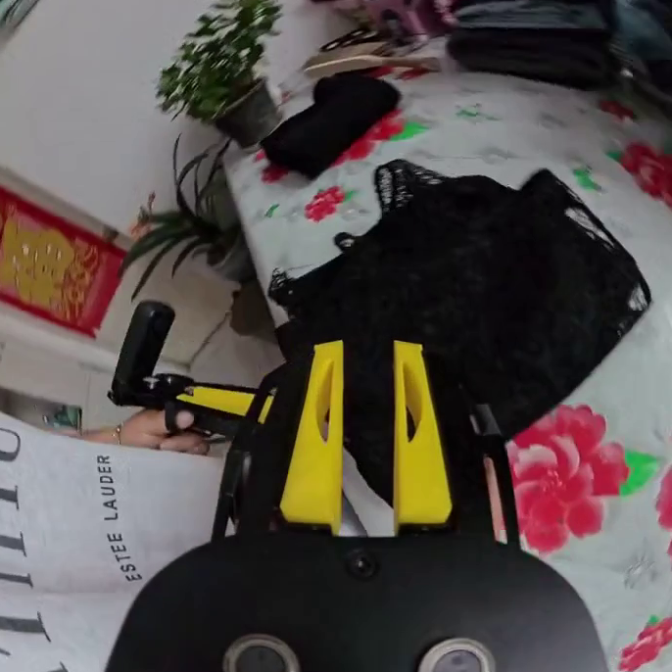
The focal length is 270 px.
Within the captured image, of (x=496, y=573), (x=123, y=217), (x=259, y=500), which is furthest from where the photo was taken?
(x=123, y=217)

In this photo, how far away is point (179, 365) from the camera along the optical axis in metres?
1.820

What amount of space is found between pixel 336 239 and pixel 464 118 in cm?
30.1

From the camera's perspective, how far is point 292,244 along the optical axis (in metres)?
0.420

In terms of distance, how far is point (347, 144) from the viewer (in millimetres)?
437

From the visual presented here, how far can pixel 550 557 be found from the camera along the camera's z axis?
0.436 ft

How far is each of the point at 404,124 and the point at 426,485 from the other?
1.760ft

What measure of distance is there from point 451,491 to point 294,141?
0.572m

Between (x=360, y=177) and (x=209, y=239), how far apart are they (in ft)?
2.886

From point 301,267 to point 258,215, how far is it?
0.221 m

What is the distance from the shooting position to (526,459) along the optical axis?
176 mm

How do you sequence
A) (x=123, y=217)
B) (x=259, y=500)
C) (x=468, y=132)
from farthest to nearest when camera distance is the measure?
(x=123, y=217), (x=468, y=132), (x=259, y=500)

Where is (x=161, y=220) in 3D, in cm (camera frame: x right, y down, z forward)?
(-66.7, -44.2, 88.3)

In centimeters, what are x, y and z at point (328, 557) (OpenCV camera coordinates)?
(-0.2, 4.3, 4.3)

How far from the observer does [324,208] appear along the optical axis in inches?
16.24

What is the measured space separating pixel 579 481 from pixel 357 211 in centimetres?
40.4

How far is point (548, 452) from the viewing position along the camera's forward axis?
168mm

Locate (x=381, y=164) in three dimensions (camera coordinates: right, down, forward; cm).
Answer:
(6.9, -27.2, 38.6)

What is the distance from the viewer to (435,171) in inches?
12.76

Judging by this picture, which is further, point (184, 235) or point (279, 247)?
point (184, 235)

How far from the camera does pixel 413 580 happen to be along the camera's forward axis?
0.037m

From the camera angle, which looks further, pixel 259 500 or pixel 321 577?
pixel 259 500

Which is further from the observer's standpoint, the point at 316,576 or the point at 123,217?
the point at 123,217
